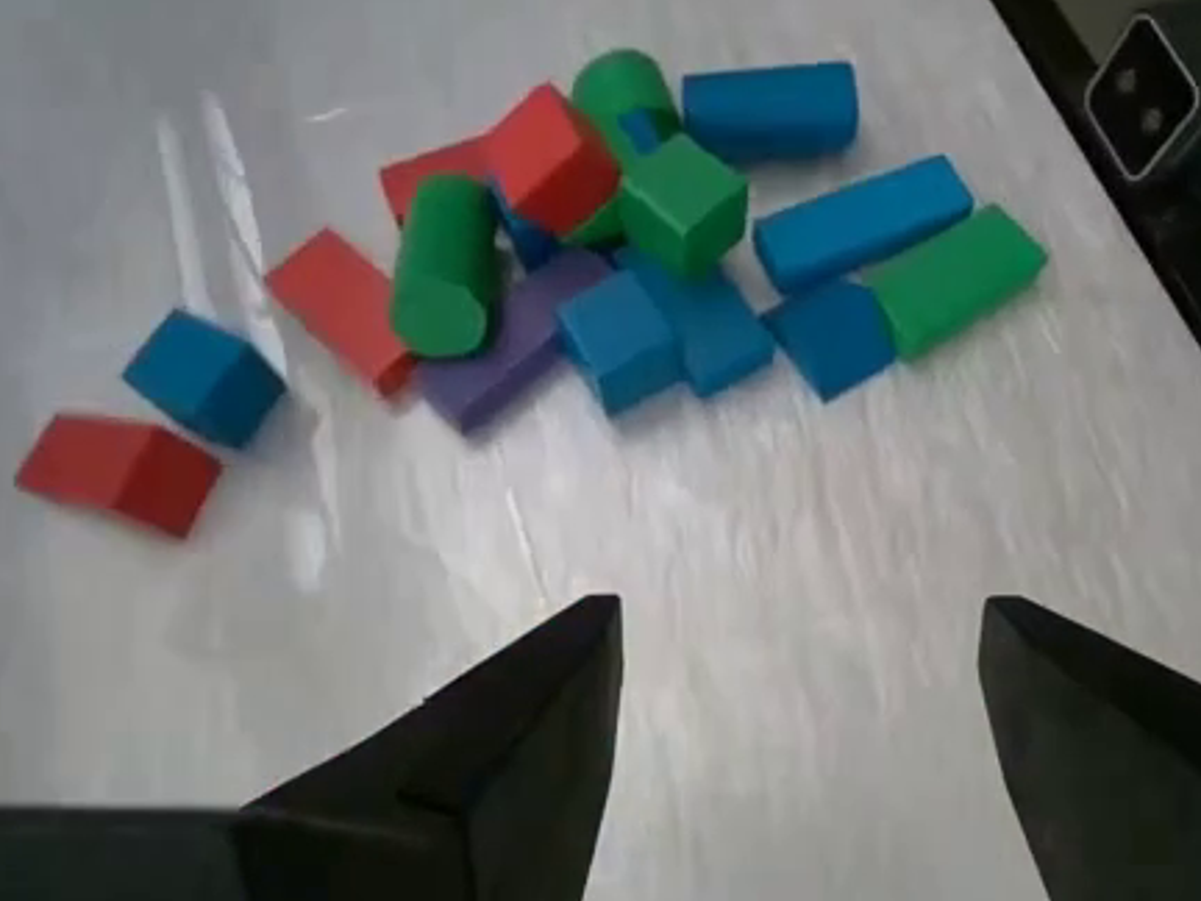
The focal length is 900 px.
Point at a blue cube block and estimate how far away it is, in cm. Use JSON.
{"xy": [198, 374], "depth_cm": 27.8}
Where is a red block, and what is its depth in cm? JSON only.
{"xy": [107, 463], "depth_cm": 27.7}
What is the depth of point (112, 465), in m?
0.275
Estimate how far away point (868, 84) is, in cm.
35.3
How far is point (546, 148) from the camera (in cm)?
27.5
